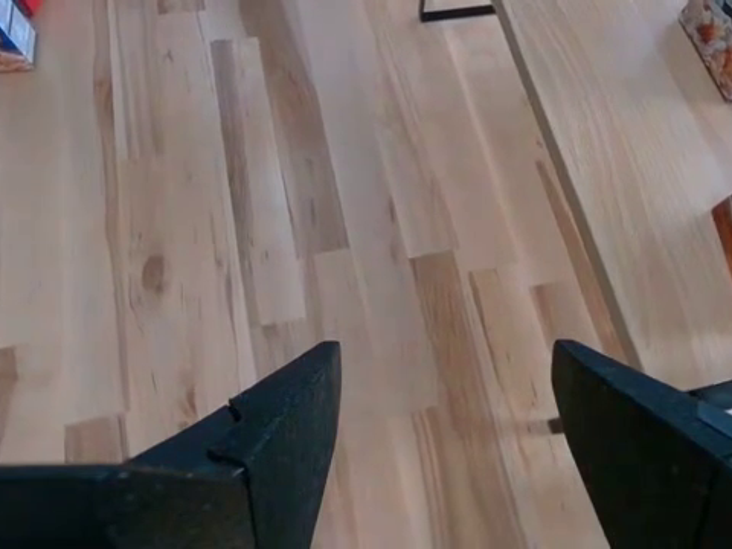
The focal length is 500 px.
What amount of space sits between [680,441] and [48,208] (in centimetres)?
46.8

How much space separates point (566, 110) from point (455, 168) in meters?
0.16

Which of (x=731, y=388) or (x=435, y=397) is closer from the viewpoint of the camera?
(x=731, y=388)

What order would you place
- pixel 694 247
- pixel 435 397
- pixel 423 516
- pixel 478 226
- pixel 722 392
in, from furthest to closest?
pixel 478 226 → pixel 435 397 → pixel 423 516 → pixel 694 247 → pixel 722 392

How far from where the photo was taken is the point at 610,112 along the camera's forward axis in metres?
0.28

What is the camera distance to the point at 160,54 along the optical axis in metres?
0.47

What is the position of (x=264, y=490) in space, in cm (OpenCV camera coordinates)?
(-1.3, 2.9, 6.7)

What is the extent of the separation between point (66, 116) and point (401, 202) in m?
0.30

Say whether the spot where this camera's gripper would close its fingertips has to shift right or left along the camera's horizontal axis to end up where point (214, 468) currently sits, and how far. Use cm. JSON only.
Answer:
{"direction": "left", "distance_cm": 3.7}

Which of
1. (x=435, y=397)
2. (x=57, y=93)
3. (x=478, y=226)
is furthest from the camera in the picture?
(x=57, y=93)

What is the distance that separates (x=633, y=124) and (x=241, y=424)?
0.29 meters

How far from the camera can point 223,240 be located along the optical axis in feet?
1.34

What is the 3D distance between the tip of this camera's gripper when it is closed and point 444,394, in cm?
27.3

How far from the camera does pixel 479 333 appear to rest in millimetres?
384

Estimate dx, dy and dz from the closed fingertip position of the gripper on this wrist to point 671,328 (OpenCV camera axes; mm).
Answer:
(133, 8, 127)

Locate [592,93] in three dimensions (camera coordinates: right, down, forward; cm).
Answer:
(13.4, -10.7, 28.2)

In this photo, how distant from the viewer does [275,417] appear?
72 millimetres

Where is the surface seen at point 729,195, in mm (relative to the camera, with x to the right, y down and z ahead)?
(190, -41, 242)

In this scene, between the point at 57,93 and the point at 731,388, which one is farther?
the point at 57,93

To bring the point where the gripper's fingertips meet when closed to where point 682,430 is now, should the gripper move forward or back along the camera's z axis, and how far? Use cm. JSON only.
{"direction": "back", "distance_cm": 4.6}

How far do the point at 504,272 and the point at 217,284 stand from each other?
0.753 feet

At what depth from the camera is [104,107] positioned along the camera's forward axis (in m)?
0.45

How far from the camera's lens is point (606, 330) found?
38.5 cm

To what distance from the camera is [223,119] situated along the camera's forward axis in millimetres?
447

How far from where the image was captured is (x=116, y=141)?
438mm

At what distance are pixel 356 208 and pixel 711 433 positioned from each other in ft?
1.22
